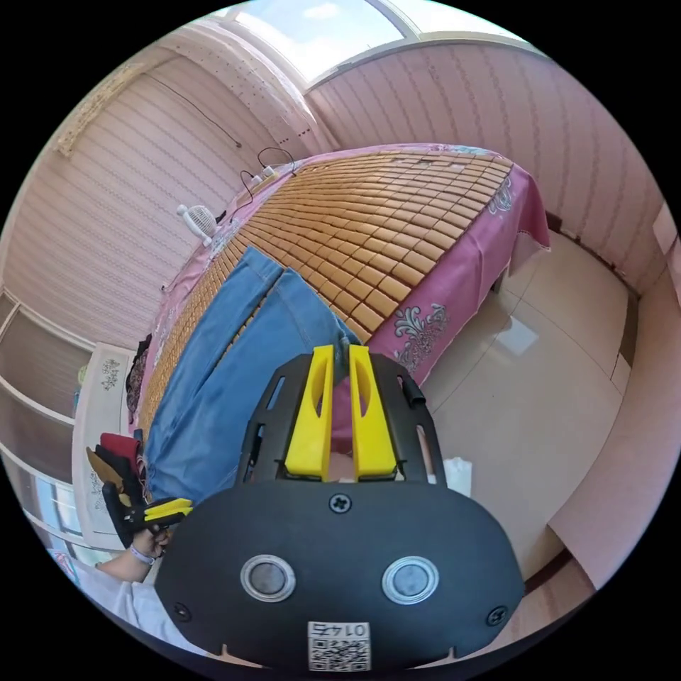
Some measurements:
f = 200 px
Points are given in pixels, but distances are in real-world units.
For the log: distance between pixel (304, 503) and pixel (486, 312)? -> That's roughly 851 mm.
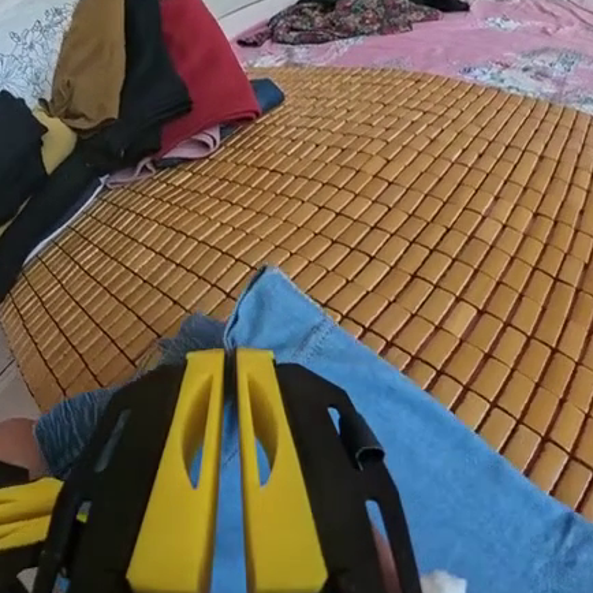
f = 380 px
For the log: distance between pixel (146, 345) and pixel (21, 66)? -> That's roughly 969 mm.
